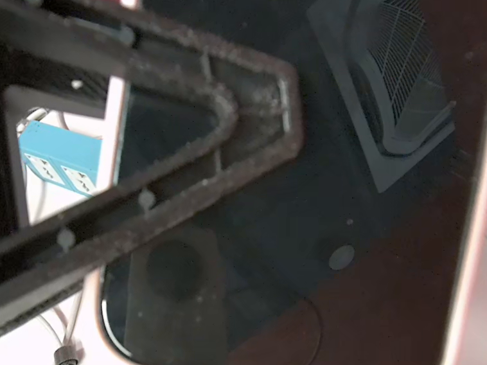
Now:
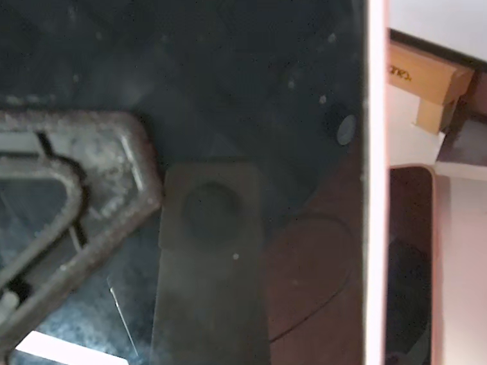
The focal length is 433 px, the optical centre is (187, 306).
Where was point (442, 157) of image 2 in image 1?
hidden
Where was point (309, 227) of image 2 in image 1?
moved
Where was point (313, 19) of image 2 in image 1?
moved
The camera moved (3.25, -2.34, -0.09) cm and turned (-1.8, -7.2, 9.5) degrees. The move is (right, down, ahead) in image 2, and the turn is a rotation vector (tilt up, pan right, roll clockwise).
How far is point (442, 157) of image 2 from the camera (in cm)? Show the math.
Same point in image 1: hidden, so can't triangulate
Depth by eye ≈ 27.6 cm
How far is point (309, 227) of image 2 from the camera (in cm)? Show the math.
Same point in image 1: it moved, so can't triangulate
Depth by eye ≈ 7.6 cm
